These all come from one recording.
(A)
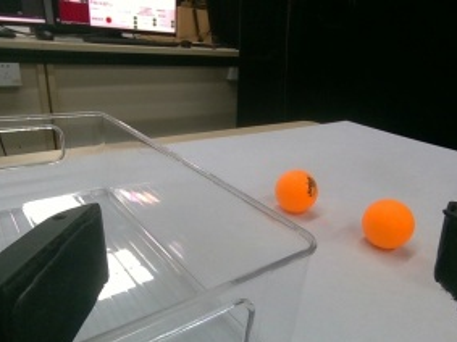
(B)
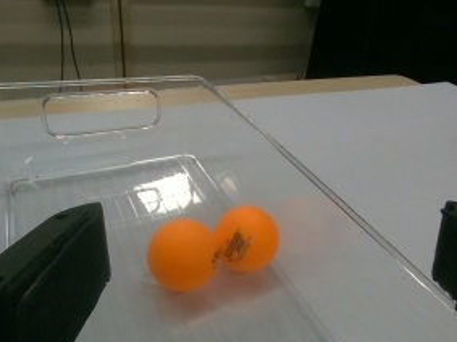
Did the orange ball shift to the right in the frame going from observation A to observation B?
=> no
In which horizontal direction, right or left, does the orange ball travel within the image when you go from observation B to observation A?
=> right
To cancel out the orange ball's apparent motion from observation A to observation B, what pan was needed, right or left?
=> left
